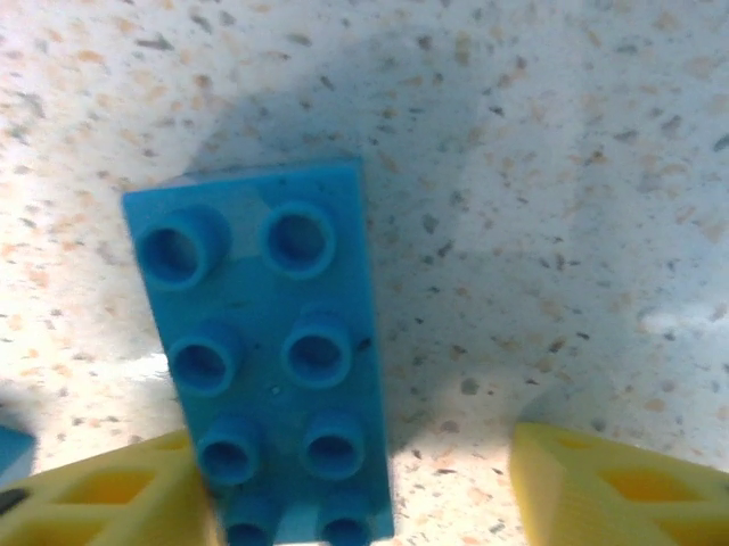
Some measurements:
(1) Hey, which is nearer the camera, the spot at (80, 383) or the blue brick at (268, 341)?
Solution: the blue brick at (268, 341)
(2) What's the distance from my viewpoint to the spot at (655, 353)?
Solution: 8.4 cm
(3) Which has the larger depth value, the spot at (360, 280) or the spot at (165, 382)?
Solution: the spot at (165, 382)
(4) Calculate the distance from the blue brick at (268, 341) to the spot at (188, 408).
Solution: 1.8 cm
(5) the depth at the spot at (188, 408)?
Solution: 6.9 cm
